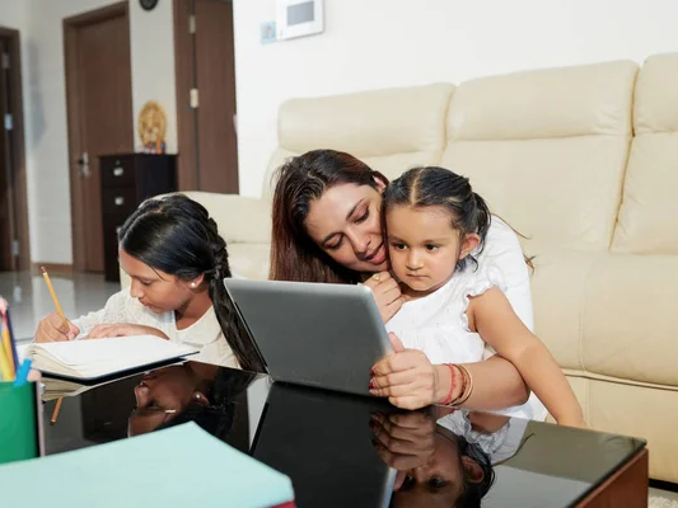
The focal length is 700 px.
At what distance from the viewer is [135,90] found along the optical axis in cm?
561

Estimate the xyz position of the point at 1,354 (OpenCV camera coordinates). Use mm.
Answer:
(-254, 76, 527)

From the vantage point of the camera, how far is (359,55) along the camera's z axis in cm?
290

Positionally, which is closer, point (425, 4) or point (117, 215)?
point (425, 4)

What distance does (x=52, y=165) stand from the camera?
635cm

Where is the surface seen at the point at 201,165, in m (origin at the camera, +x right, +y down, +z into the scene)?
(-1.07, -0.69, 5.44)

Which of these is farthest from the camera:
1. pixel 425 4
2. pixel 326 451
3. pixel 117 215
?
pixel 117 215

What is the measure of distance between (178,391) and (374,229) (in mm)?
486

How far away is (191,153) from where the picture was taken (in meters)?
5.35

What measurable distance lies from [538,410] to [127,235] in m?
0.84

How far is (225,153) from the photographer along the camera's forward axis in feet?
18.3

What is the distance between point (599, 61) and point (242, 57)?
170cm

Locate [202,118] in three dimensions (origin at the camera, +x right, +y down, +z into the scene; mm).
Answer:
(-1048, -1043, 5390)

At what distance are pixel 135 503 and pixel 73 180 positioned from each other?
622cm

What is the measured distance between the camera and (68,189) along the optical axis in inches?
246

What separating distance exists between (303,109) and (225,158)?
9.49ft

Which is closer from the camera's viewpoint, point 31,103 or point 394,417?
point 394,417

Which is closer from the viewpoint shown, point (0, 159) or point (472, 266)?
point (472, 266)

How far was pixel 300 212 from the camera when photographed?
123cm

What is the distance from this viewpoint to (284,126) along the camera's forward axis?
2.84m

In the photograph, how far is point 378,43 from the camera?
2834mm

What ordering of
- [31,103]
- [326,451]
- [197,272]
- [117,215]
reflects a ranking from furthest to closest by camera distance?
1. [31,103]
2. [117,215]
3. [197,272]
4. [326,451]

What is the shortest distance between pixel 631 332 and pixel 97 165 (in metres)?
5.38
